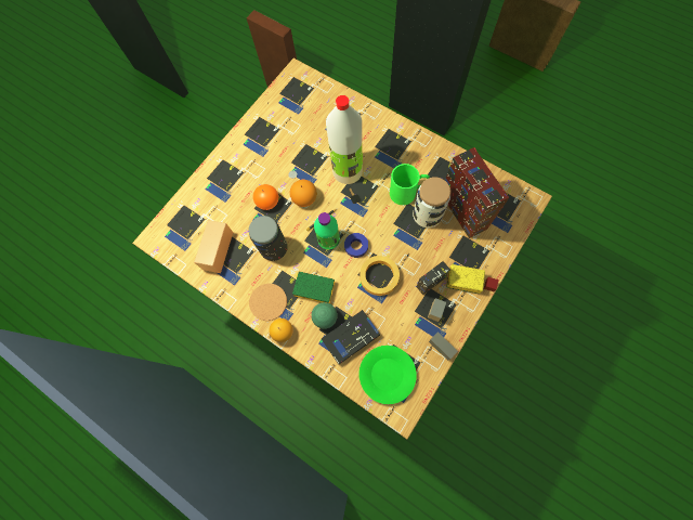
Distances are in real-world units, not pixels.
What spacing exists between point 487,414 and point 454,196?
1.188 m

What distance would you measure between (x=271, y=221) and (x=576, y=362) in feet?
5.308

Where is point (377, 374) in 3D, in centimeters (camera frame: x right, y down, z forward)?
(7.7, 28.5, 109.7)

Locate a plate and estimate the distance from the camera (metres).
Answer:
(387,374), 1.096 metres

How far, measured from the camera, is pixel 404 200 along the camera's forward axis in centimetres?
121.9

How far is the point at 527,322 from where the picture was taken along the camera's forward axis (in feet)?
6.730

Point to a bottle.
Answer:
(345, 141)

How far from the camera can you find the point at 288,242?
4.013 ft

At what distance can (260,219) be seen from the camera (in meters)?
1.094

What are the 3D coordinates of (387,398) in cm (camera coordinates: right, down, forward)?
(9.9, 33.7, 107.1)

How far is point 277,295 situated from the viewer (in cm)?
117.2

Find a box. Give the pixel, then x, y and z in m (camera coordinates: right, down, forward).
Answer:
[350, 337], at (0.010, 0.196, 1.112)

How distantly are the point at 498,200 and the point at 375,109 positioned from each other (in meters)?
0.530

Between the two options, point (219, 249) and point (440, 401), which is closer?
point (219, 249)

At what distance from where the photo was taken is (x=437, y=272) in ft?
3.581

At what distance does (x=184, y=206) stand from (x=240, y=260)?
0.801ft

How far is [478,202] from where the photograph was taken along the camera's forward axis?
1.052m

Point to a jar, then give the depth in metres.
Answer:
[267, 237], 1.078 metres

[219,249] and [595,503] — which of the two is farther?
[595,503]

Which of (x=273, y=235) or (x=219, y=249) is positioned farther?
(x=219, y=249)

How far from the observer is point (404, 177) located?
1.235m
